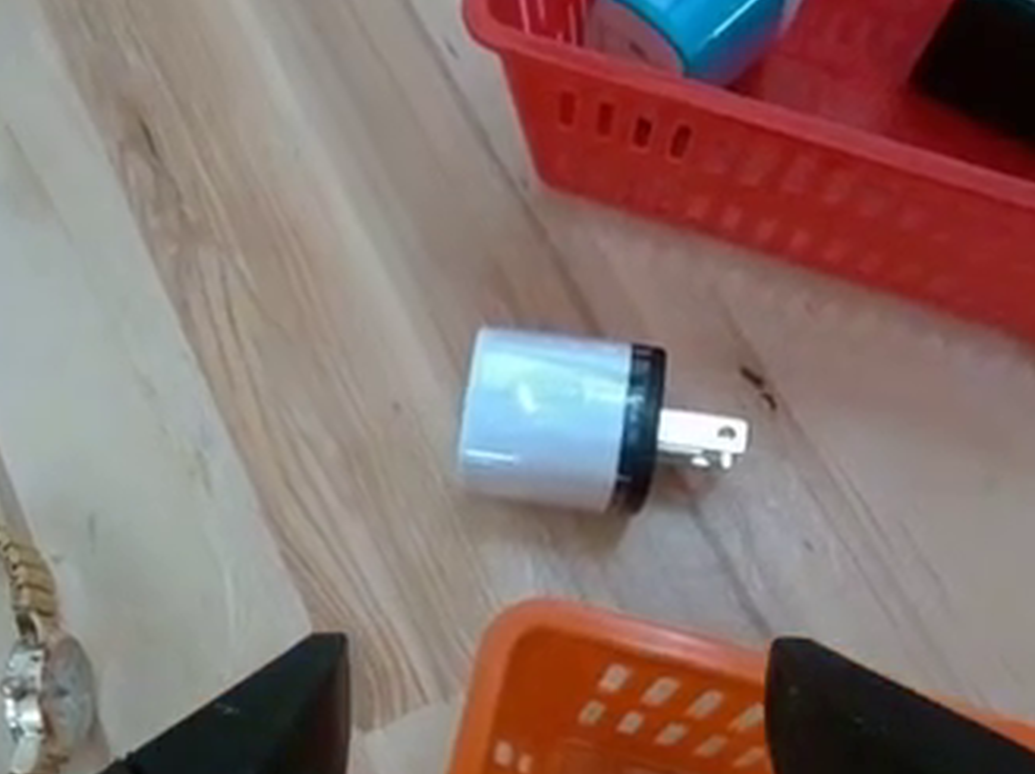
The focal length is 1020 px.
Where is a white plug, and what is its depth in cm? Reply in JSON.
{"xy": [564, 423], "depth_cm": 17.6}
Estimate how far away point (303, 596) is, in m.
0.20
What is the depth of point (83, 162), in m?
0.22
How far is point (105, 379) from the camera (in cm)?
21.1
